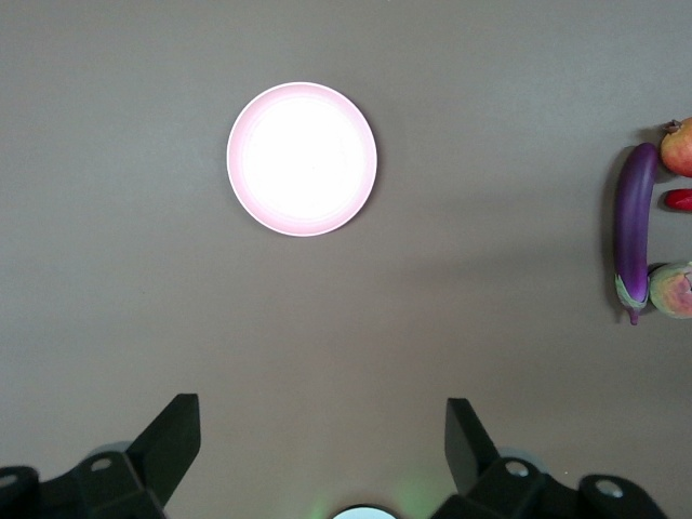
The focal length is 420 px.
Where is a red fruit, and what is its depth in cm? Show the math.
Location: (676, 145)
Edge pixels: (676, 120), (676, 173)
Span in pixels = 173 - 120 = 53 px
Actual span ~ 6.6 cm
Depth = focal length * actual span / span in pixels = 420 * 6.6 / 53 = 52.3 cm
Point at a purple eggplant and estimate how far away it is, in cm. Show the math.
Location: (638, 175)
Edge pixels: (627, 310), (639, 145)
Span in pixels = sqrt((639 - 627)**2 + (310 - 145)**2) = 165 px
Actual span ~ 22.7 cm
Depth = focal length * actual span / span in pixels = 420 * 22.7 / 165 = 57.8 cm
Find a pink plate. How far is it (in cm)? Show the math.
Location: (301, 159)
Edge pixels: (301, 82), (301, 235)
Span in pixels = 235 - 82 = 153 px
Actual span ~ 19.6 cm
Depth = focal length * actual span / span in pixels = 420 * 19.6 / 153 = 53.8 cm
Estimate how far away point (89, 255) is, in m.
0.60
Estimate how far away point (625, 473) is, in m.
0.68
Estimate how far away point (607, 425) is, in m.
0.66
